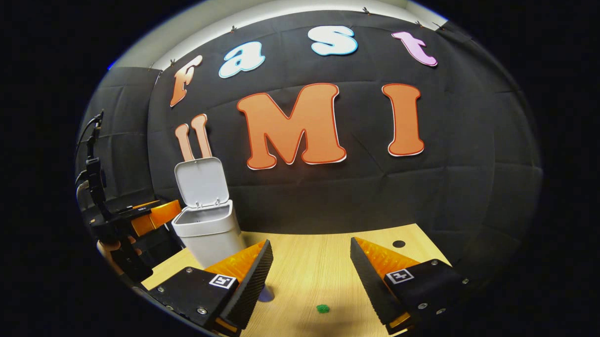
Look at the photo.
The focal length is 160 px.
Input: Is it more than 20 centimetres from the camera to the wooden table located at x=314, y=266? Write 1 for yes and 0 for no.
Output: 1
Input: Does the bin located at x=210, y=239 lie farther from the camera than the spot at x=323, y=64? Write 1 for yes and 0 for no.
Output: 0
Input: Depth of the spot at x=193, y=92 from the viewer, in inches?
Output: 21.3 inches
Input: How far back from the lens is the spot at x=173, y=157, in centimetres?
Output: 64.9 centimetres
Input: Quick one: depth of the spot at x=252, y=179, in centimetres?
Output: 62.0 centimetres
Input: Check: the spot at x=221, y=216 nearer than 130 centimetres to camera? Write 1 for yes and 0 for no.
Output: 1
